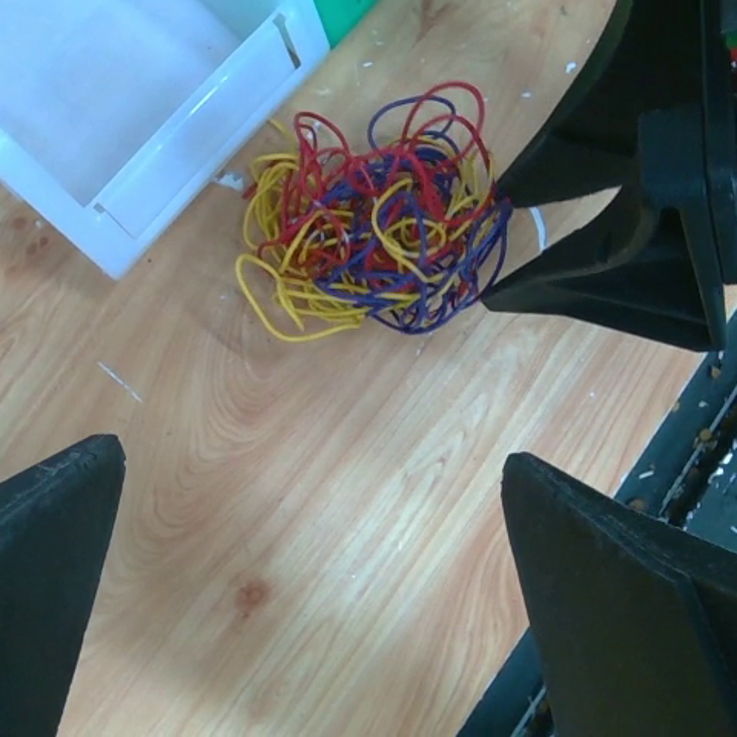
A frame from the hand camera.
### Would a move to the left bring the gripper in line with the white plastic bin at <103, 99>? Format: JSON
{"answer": true}

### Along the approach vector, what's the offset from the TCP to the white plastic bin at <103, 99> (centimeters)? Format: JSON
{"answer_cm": 17.0}

